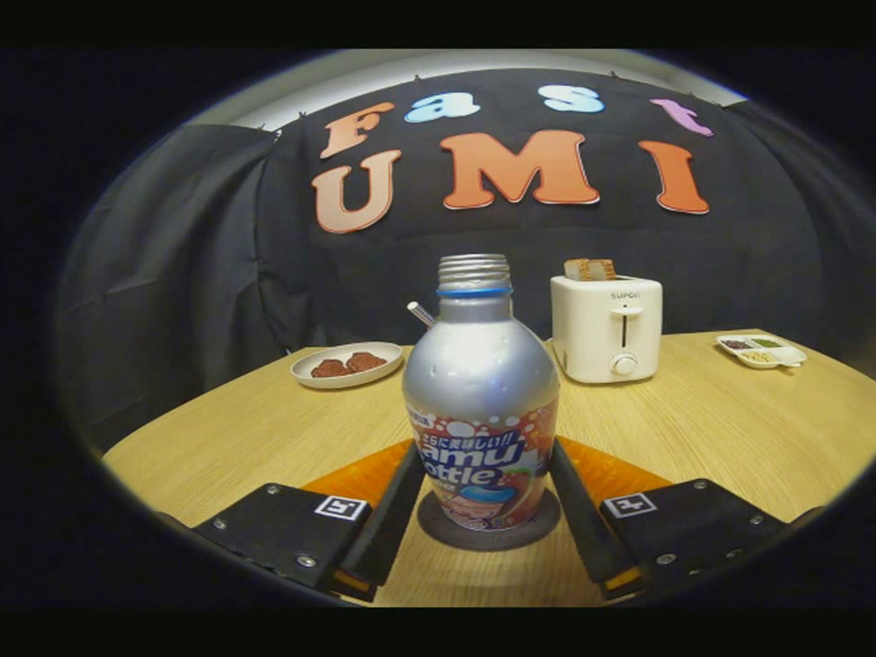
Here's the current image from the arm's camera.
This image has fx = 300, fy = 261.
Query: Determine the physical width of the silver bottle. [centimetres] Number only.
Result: 6
